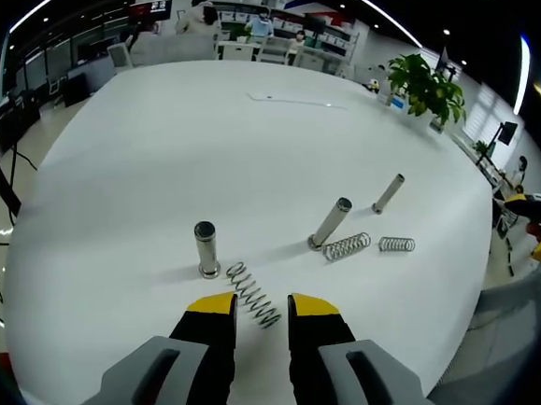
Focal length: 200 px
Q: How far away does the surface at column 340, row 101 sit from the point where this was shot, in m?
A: approximately 0.559 m
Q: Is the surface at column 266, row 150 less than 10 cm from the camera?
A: no
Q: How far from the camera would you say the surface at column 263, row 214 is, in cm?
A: approximately 19.2 cm
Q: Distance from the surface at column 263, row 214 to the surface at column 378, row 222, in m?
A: approximately 0.144 m
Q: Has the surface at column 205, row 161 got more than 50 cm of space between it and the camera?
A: no
